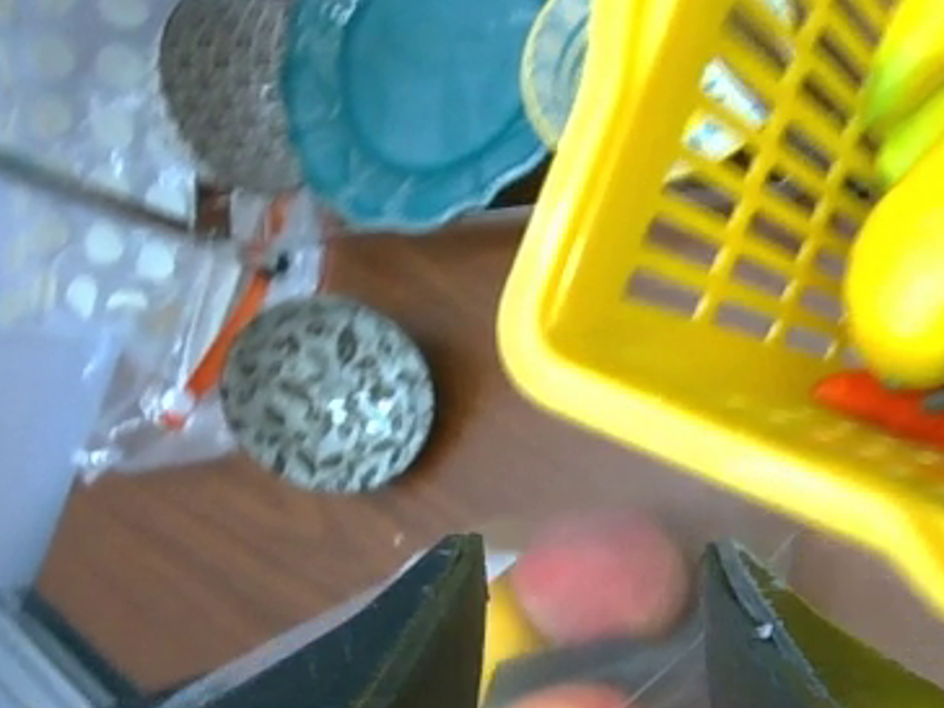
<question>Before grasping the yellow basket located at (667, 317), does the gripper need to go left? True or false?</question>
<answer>false</answer>
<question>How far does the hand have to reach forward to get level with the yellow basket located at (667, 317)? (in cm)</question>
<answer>14 centimetres</answer>
